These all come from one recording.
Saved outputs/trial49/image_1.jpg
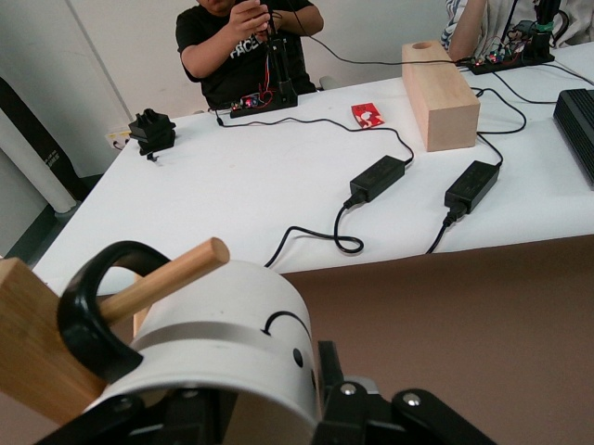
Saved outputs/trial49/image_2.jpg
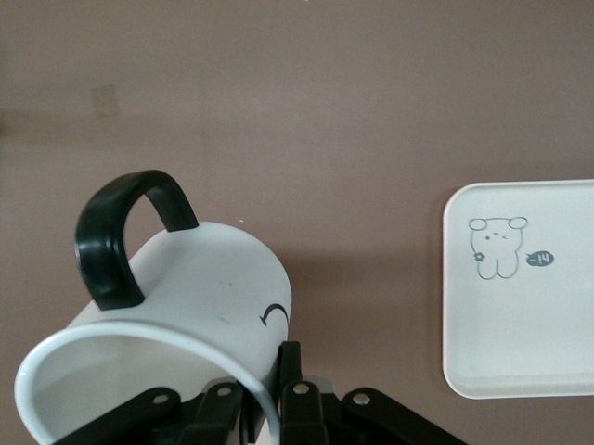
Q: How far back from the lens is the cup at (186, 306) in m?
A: 0.120 meters.
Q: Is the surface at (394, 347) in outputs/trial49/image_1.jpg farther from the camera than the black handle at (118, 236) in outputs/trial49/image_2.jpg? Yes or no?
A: Yes.
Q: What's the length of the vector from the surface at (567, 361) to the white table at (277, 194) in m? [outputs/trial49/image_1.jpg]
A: 0.513 meters.
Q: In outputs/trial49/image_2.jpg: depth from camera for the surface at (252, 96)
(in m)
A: 0.346 meters.
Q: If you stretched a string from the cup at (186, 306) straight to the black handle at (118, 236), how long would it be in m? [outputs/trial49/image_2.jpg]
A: 0.031 meters.
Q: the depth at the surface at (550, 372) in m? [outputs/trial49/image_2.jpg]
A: 0.369 meters.
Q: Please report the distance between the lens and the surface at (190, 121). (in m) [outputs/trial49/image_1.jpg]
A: 1.063 meters.
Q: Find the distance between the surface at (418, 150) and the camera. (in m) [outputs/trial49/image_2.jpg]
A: 0.352 meters.
